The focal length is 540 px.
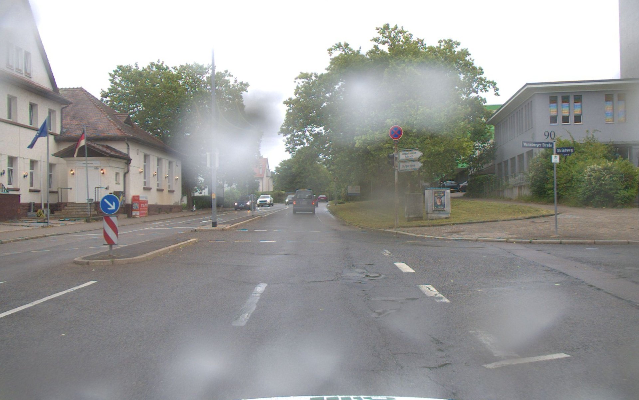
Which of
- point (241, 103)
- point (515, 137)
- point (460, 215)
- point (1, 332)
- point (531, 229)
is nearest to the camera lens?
point (1, 332)

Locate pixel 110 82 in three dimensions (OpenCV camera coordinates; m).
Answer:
(-21.28, -10.80, 53.29)

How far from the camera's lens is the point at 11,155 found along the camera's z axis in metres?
32.1

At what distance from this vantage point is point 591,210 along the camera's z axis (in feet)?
87.1

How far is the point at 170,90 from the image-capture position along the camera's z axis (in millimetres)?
50820

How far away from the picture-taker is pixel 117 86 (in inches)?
2007

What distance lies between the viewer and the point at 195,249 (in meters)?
14.2

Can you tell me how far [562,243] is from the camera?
16.4 metres

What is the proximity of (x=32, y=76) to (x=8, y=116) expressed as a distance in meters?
4.33

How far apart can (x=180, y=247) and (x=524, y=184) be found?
31.5m

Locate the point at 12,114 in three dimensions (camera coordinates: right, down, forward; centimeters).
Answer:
(-1907, -476, 3285)

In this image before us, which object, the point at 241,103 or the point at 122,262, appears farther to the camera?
the point at 241,103

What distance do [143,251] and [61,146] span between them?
29.7 meters

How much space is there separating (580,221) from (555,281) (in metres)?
13.7

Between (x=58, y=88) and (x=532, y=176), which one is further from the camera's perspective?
(x=58, y=88)

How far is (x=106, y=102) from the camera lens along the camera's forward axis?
5162 cm

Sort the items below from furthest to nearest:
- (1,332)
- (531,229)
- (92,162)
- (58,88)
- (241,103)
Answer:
1. (241,103)
2. (58,88)
3. (92,162)
4. (531,229)
5. (1,332)

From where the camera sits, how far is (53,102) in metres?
36.9

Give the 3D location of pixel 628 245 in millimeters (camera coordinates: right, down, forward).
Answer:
(8679, 1329, 15344)

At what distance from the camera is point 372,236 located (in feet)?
64.7

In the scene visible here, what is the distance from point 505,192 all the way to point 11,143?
35.5m

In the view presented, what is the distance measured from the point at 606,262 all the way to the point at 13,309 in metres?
11.4
